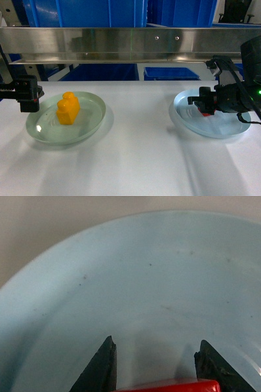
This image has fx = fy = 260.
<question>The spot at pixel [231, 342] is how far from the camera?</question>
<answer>Around 11.6 centimetres.</answer>
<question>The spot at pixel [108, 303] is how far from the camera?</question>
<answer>Around 12.6 centimetres.</answer>
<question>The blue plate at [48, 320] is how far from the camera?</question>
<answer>Around 12.6 centimetres.</answer>
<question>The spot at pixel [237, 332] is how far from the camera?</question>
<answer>Around 11.7 centimetres.</answer>
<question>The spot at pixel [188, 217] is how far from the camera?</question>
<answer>Around 12.6 centimetres.</answer>
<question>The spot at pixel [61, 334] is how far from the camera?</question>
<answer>Around 12.4 centimetres.</answer>
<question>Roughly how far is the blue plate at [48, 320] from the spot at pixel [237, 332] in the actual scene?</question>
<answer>Around 8.7 centimetres.</answer>
